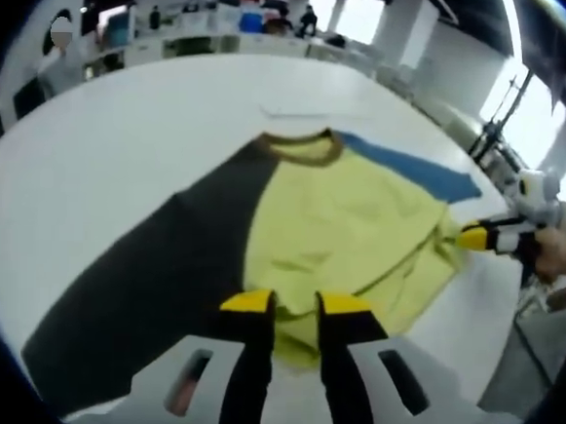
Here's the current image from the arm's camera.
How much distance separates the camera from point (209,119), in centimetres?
30.1 cm
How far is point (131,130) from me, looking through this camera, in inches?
10.0 in
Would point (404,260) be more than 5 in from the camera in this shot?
yes
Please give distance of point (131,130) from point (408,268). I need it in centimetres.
43.3 cm
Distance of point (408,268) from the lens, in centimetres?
17.7 cm
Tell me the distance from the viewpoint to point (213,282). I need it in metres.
0.153 m
